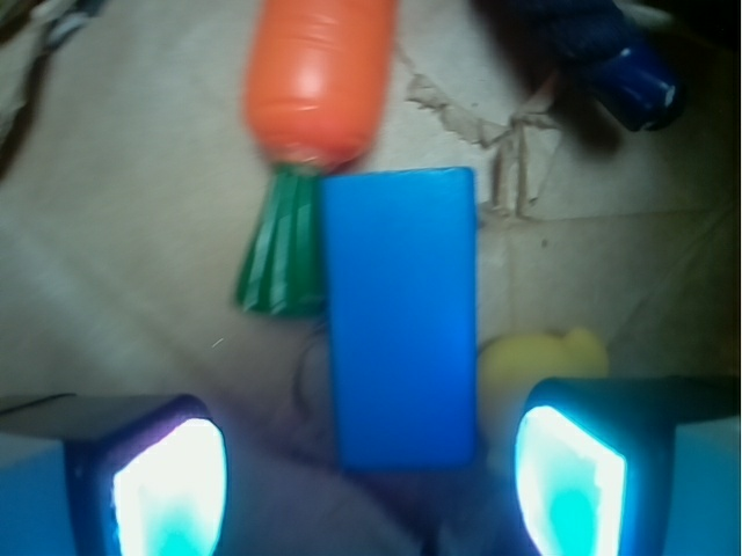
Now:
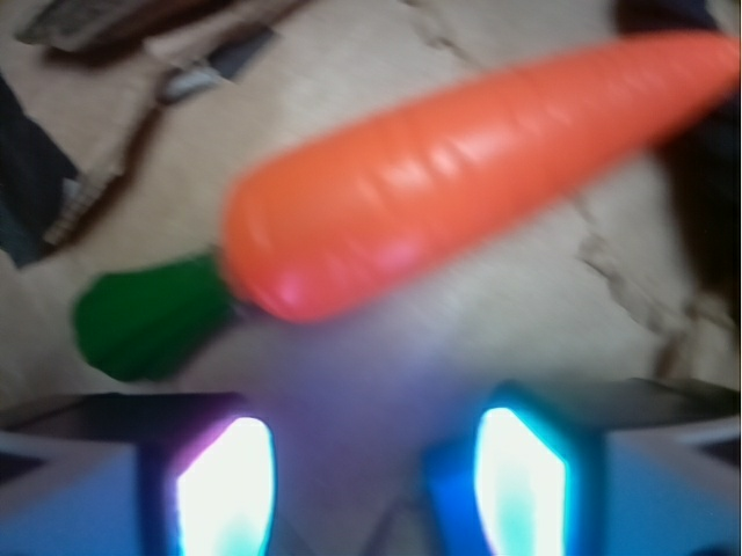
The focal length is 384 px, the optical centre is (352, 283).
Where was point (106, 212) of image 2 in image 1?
[21, 145]
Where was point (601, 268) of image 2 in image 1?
[427, 102]
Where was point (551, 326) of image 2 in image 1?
[393, 158]
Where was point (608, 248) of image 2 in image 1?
[428, 84]
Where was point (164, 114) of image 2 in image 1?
[50, 58]
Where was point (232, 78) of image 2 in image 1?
[95, 14]
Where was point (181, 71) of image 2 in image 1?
[58, 21]
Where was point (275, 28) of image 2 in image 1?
out of view
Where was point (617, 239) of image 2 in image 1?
[435, 74]
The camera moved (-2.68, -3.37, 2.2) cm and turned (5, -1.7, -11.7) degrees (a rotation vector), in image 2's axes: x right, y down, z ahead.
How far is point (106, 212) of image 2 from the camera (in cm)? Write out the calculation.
Same point in image 1: (21, 145)
Lens distortion: too large to triangulate
Estimated depth ≈ 8.9 cm
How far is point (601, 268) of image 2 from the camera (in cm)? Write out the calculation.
Same point in image 1: (427, 102)
Lens distortion: too large to triangulate
Estimated depth ≈ 9.1 cm
